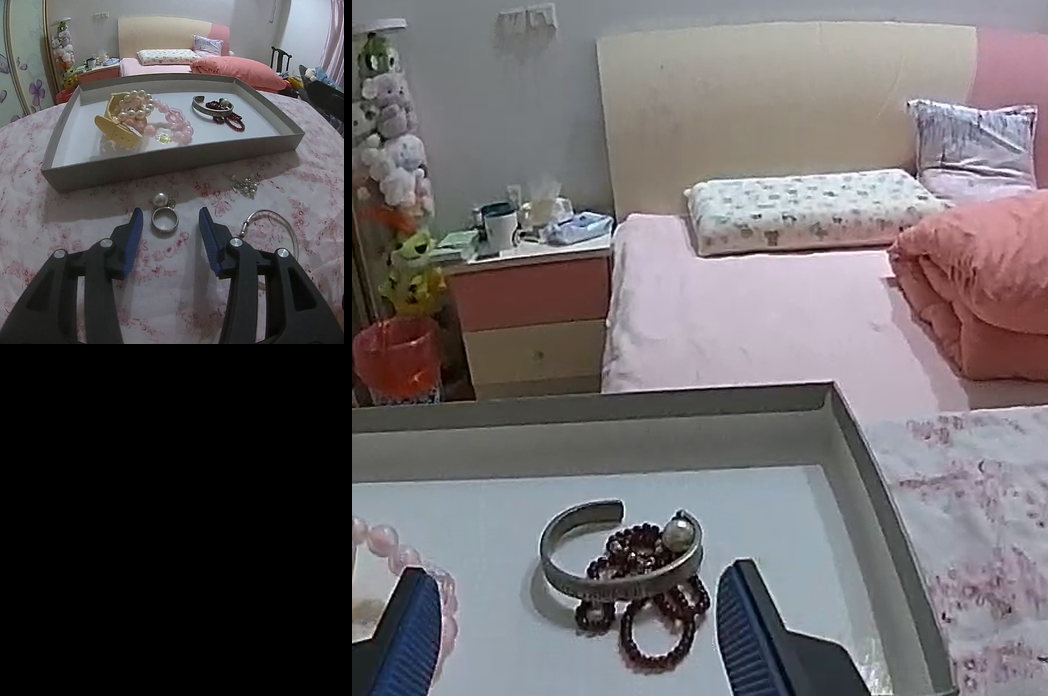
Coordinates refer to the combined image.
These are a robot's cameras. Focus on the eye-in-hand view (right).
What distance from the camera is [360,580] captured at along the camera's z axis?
0.885ft

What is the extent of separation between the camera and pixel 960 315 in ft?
3.809

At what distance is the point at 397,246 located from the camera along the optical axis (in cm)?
197.4

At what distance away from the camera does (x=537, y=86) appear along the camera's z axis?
2.022 meters

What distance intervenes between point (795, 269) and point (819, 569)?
137.4 cm

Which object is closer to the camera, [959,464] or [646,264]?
[959,464]

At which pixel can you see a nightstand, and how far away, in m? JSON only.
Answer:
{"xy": [533, 306], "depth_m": 1.910}

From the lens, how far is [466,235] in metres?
2.018

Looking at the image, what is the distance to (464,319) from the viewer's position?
6.310 feet

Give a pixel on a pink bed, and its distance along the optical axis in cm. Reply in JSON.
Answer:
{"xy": [816, 319], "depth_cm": 135.3}

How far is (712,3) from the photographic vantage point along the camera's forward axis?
1968 millimetres

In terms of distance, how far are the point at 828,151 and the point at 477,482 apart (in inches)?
74.92

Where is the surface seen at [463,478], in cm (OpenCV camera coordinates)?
(-12.0, 6.7, 35.0)

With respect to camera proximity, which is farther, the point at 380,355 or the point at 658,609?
the point at 380,355

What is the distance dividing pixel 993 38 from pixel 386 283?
6.657ft

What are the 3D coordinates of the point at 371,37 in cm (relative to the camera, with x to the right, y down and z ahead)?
(-91.2, -92.8, 179.6)

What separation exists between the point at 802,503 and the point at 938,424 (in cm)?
10.9

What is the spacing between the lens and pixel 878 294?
1.466 m

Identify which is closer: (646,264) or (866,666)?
(866,666)
